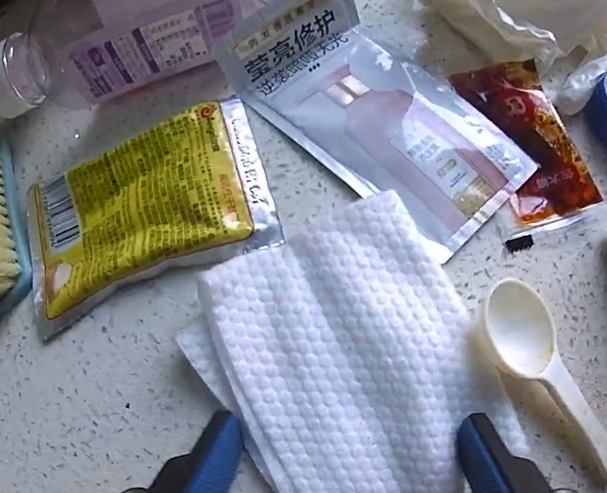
Input: Work out how far the spot at pixel (585, 235) is from the countertop at (7, 427). No need to be exact.
Output: 24 cm.
Input: What's the distance between the spot at pixel (354, 486) and the folded white paper towel at (334, 368)? No need to be exact.
Output: 4 cm.
Input: More than 30 cm between the camera and the spot at pixel (595, 218)? Answer yes or no.
Output: No.
Input: Say how far the spot at pixel (275, 189) is from the spot at pixel (595, 218). No need to be exact.
Output: 12 cm.
Input: How far would I have to move to get from the spot at pixel (534, 88) to the spot at pixel (189, 84) in a straight line? No need to be exact.
Output: 14 cm.
Input: Is the distance from the camera to the countertop at (7, 427) smaller than the distance from the camera to the spot at pixel (354, 486)? Answer yes or no.
Output: No.
Input: What distance is the folded white paper towel at (334, 368) from the camera at? No need to be exact.
Output: 11 cm.
